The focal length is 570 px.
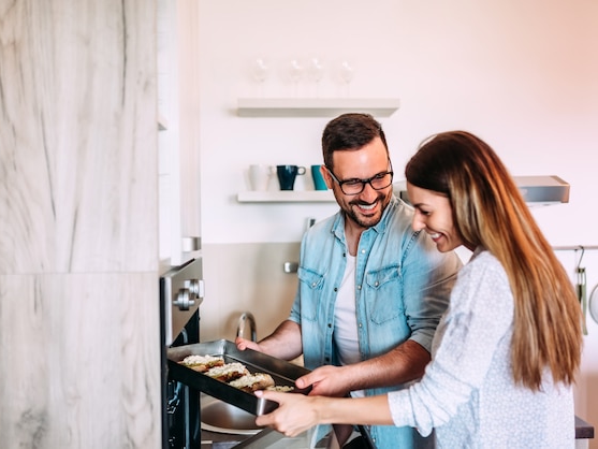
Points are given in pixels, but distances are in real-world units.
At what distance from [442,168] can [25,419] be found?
84cm

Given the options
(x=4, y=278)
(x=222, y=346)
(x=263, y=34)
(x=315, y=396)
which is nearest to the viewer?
(x=4, y=278)

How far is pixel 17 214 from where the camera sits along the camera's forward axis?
933mm

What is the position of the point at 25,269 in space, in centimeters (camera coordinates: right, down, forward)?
(-44, 7, 93)

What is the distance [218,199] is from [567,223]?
1.69 m

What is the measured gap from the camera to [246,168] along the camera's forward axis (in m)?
2.62

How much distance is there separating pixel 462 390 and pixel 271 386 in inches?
17.3

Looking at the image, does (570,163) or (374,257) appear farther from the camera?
(570,163)

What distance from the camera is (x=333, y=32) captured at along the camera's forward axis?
265 centimetres

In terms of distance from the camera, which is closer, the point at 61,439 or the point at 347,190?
the point at 61,439

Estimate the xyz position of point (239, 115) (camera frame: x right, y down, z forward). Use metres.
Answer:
(-0.27, -0.49, 2.60)

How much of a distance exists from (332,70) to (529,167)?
106 cm

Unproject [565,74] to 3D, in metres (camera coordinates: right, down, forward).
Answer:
(1.29, -0.73, 2.75)

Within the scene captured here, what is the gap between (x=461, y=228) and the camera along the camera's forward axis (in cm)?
108

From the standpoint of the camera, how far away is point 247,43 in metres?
2.62

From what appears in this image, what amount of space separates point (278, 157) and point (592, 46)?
5.34 ft

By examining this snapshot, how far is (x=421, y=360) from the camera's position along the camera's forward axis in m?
1.36

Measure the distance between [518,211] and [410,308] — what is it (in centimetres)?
47

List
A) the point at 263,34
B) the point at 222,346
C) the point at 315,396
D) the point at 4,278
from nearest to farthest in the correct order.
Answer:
1. the point at 4,278
2. the point at 315,396
3. the point at 222,346
4. the point at 263,34

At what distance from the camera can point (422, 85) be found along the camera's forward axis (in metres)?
2.68

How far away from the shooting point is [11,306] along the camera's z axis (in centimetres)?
93

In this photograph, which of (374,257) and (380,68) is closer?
(374,257)

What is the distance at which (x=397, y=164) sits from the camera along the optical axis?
105 inches
